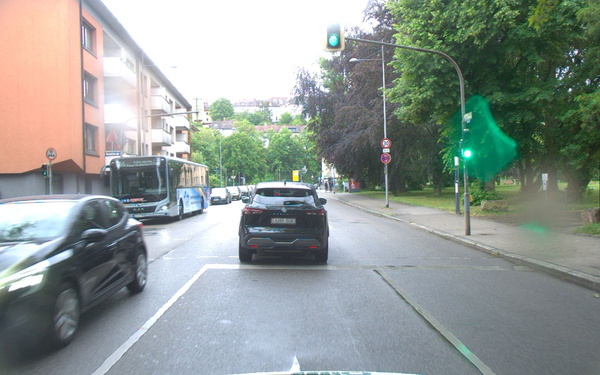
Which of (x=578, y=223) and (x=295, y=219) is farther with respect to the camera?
(x=578, y=223)

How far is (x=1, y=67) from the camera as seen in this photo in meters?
25.1

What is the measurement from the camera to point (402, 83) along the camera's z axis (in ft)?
83.5

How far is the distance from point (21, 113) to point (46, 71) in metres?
2.39

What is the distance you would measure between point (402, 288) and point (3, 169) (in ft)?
79.0

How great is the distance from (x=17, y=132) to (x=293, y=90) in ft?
114

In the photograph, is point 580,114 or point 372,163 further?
point 372,163

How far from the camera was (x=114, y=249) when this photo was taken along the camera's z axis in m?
6.17

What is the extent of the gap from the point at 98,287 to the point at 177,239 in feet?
31.1

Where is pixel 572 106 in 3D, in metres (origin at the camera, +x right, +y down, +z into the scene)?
(12.56, -3.51, 23.69)

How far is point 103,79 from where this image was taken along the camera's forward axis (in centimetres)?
3071

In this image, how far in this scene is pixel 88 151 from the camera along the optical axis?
28.3 metres

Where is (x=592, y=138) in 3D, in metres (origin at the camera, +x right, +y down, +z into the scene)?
(13.32, -2.00, 23.37)

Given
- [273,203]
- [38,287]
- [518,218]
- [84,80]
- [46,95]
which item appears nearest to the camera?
[38,287]

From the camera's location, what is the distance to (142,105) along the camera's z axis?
134ft

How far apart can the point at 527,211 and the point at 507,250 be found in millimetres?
10968

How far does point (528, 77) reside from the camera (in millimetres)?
24721

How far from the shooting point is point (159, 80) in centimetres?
4850

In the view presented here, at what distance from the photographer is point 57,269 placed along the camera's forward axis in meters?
5.04

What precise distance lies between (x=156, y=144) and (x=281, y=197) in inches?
1568

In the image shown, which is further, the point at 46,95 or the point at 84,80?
the point at 84,80

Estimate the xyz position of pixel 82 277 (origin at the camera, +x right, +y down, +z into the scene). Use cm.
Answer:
(-236, 94, 536)

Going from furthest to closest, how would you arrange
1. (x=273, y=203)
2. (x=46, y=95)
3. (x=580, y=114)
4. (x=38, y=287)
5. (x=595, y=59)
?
(x=46, y=95) → (x=580, y=114) → (x=595, y=59) → (x=273, y=203) → (x=38, y=287)
